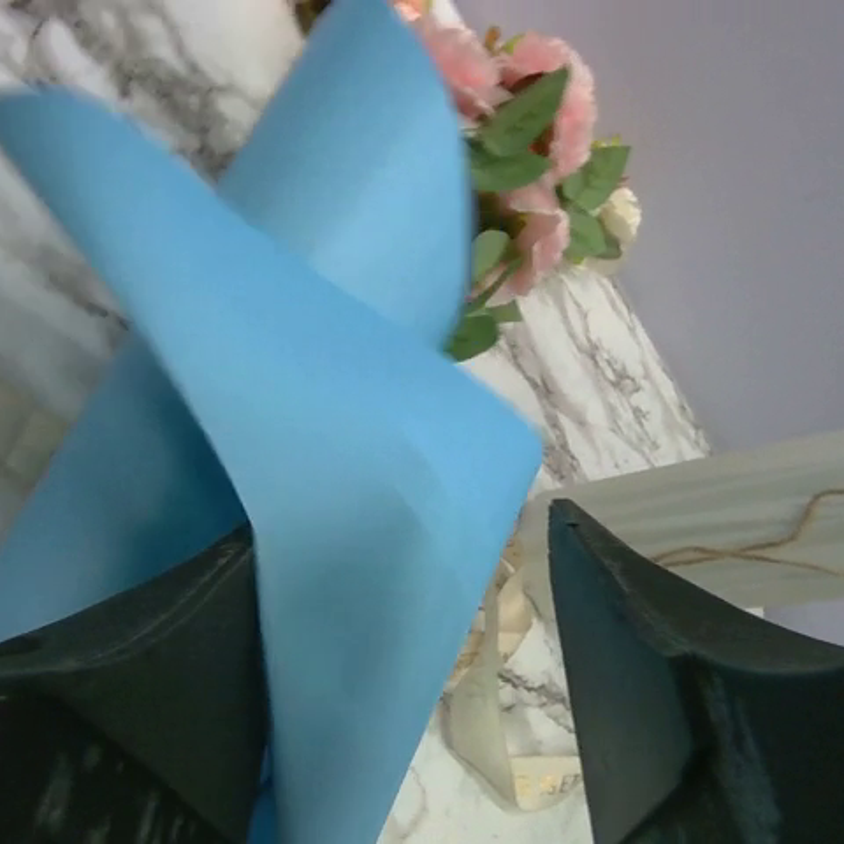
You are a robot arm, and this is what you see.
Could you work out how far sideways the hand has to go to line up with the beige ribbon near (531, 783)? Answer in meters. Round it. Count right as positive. +0.05
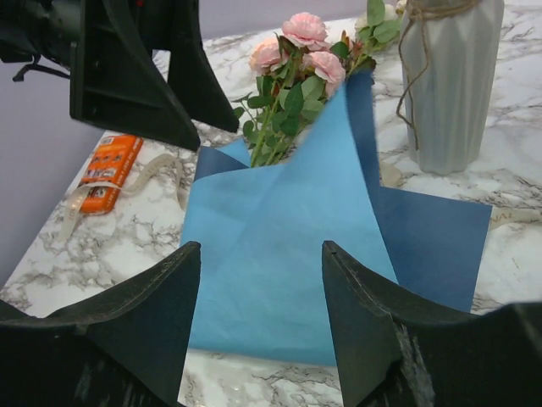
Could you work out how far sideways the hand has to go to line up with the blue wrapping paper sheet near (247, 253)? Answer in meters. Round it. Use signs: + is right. -0.02
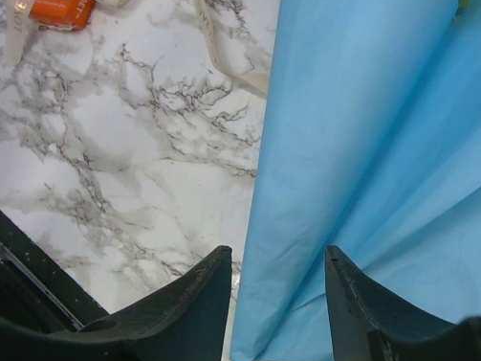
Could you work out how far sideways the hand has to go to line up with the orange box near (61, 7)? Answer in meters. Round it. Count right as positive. -0.24
